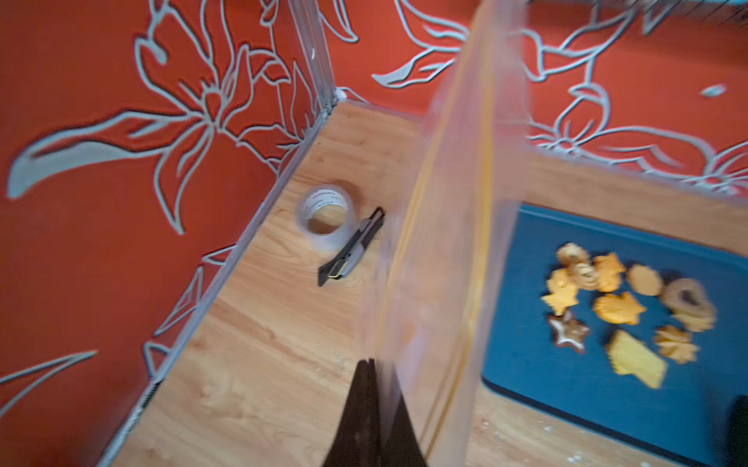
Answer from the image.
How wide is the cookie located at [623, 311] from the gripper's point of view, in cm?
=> That'd be about 3.7 cm.
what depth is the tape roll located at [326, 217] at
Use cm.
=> Maybe 45.2 cm.
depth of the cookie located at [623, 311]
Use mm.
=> The cookie located at [623, 311] sits about 340 mm away.
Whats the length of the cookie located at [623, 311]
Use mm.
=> I'd guess 68 mm.
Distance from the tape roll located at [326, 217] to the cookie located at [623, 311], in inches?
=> Around 17.3 in, point to point.
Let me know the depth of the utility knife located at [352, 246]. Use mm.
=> 411 mm.
